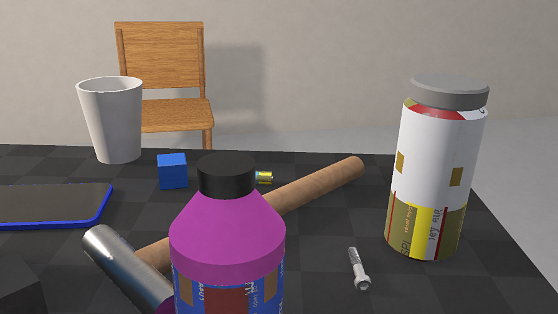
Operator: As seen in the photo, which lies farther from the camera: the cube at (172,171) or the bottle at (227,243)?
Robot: the cube
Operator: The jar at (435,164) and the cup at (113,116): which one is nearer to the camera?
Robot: the jar
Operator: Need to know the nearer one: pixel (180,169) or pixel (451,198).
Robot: pixel (451,198)
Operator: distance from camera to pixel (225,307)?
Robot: 22.3 cm
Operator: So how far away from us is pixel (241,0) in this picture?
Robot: 276.1 cm
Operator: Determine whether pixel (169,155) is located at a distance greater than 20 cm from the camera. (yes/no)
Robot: yes
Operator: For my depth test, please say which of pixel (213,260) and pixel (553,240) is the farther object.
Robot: pixel (553,240)
